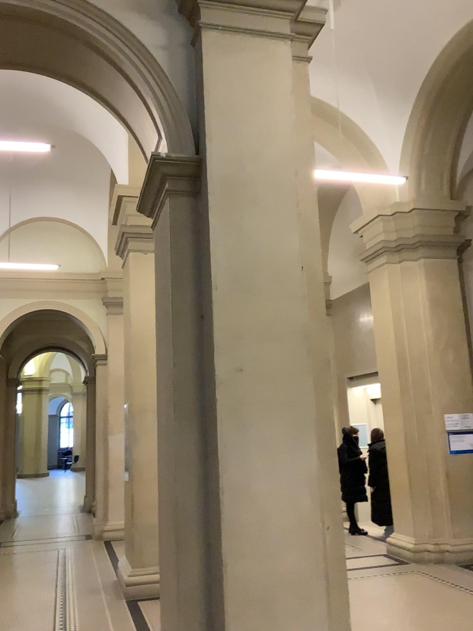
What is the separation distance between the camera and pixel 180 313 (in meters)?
3.20

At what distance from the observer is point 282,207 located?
3.30 meters

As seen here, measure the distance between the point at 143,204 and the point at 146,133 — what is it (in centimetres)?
80

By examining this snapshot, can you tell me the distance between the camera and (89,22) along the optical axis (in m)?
3.38

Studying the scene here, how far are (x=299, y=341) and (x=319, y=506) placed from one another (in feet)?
2.76

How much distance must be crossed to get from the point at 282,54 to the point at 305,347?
175cm

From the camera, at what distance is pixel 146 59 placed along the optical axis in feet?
11.3

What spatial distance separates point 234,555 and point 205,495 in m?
0.33

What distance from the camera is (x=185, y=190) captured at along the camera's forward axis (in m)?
3.31

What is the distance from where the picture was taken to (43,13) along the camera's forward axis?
11.0 ft

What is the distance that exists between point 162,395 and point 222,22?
2109mm

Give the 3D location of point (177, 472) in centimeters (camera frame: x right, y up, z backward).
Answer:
(-31, -82, -316)

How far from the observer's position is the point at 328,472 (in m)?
3.21

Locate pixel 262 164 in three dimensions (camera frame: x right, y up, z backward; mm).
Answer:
(145, 831, -3331)

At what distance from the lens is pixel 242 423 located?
3.02 metres

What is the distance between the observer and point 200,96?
3350 mm

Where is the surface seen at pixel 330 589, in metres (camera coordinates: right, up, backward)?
(0.48, -1.38, -3.09)
